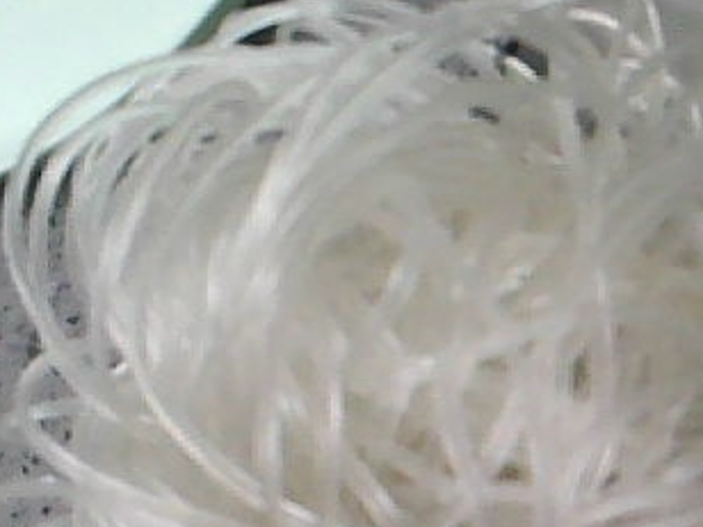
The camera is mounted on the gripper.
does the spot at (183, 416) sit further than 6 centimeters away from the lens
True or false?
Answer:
true
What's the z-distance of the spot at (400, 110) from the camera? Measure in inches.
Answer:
Estimated at 4.5 inches.
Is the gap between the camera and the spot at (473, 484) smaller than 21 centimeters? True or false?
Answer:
true
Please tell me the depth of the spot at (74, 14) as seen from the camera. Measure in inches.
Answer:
That's 8.9 inches.
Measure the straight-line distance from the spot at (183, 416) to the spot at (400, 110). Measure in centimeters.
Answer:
Approximately 3.7 centimeters.
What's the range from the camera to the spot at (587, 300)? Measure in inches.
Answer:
It's 3.9 inches away.
